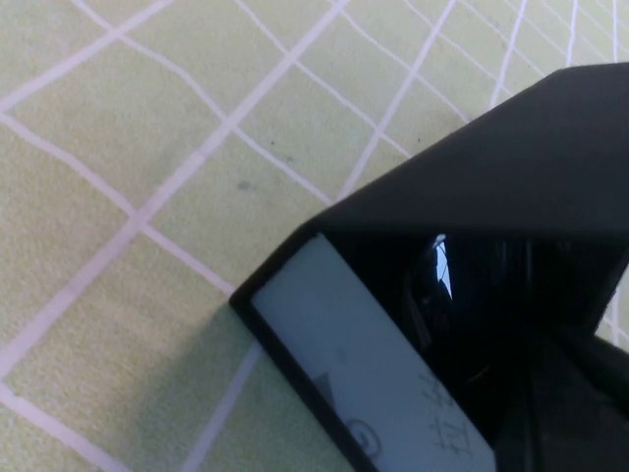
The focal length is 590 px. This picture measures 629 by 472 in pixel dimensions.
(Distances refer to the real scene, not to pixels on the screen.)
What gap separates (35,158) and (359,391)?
3.41 inches

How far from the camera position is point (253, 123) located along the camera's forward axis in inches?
6.99

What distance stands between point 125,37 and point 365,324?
0.11m

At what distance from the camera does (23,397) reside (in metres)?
0.11

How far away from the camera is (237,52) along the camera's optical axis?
189 mm

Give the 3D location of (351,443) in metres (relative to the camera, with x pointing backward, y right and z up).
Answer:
(-0.131, 0.009, -0.044)

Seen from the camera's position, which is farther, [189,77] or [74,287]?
[189,77]

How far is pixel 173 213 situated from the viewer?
0.14 meters

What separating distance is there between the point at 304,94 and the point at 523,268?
0.09 m

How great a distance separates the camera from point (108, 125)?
0.15 m

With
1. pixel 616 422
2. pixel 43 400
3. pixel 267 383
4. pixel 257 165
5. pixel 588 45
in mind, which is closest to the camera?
pixel 616 422

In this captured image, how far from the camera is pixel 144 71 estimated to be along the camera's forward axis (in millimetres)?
163

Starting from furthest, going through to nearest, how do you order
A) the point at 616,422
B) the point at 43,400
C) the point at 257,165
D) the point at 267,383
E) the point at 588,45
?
the point at 588,45
the point at 257,165
the point at 267,383
the point at 43,400
the point at 616,422

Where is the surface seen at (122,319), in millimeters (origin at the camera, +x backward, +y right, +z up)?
(-125, -39, -16)

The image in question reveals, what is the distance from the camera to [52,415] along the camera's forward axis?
0.11 metres

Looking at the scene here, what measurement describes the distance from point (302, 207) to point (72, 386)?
0.08m

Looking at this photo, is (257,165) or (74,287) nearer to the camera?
(74,287)

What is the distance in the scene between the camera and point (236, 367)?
0.13 meters

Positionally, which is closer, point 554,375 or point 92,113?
point 554,375

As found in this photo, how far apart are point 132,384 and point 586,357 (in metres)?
0.08

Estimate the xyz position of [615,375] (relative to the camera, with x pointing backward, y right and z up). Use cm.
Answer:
(-8.5, 4.3, -1.9)

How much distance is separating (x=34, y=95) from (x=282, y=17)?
10.1 cm

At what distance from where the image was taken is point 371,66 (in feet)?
0.75
